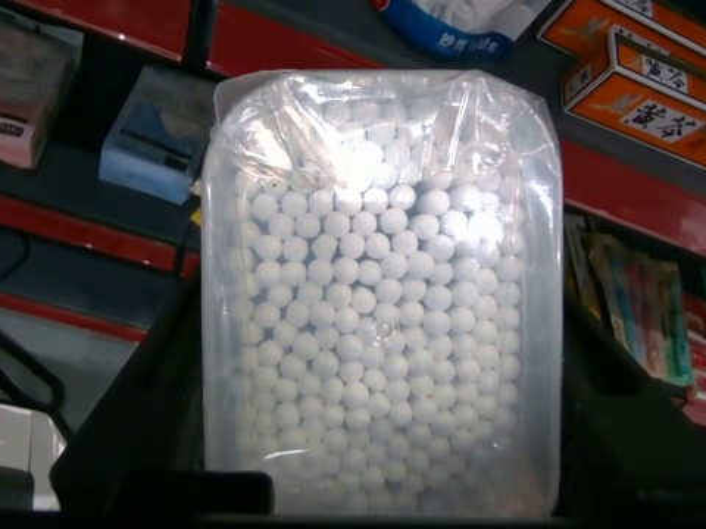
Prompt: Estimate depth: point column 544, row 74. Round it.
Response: 35 centimetres

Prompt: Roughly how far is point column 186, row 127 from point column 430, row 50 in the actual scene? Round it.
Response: 46 centimetres

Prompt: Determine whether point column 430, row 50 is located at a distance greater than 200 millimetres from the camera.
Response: yes

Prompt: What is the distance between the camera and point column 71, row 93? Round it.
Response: 66 centimetres

